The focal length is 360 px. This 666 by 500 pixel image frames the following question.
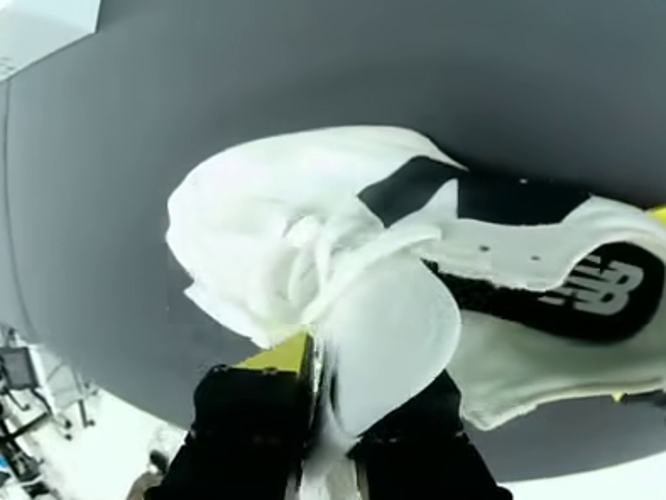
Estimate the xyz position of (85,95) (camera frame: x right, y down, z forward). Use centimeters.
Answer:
(-22.6, -13.1, 24.3)

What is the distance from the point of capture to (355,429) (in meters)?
0.079

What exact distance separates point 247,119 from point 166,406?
0.282m

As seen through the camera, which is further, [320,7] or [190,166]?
[190,166]

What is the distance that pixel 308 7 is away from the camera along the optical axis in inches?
7.16

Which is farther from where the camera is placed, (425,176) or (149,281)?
(149,281)

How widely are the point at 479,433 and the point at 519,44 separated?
261mm

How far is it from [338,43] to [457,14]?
73 mm

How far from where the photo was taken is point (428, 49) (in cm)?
17.3

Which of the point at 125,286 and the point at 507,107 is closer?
the point at 507,107

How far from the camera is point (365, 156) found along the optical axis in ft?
0.510

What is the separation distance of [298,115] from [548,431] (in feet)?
0.954

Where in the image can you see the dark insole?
(558, 293)

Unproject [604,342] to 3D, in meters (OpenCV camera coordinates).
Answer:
(0.146, 0.056, 0.149)

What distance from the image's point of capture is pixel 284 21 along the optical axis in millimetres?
188

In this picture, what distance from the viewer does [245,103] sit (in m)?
0.207

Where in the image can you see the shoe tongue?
(372, 325)

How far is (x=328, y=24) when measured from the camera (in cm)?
18.2

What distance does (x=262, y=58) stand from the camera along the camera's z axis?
7.76 inches
